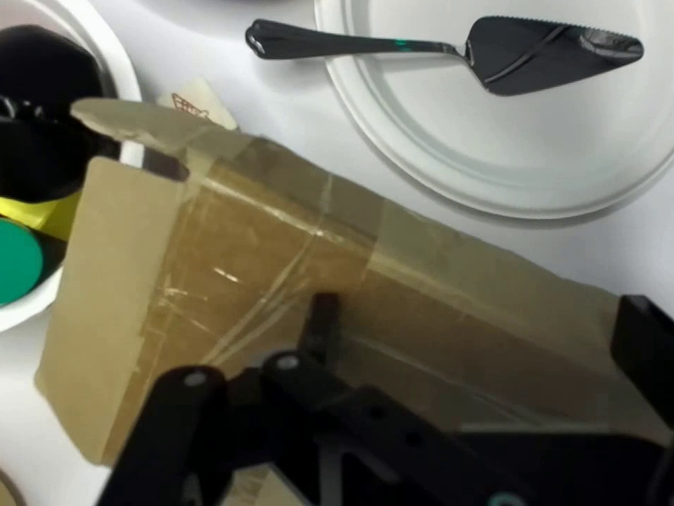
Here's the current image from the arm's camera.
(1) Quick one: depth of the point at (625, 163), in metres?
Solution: roughly 0.268 metres
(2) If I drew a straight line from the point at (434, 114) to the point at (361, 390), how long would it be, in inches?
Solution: roughly 8.0 inches
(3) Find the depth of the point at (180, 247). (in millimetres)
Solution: roughly 145 millimetres
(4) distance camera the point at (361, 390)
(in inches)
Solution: roughly 3.8 inches
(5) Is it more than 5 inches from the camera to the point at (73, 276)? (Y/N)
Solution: Y
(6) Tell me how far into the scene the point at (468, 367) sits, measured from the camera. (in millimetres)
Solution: roughly 155 millimetres
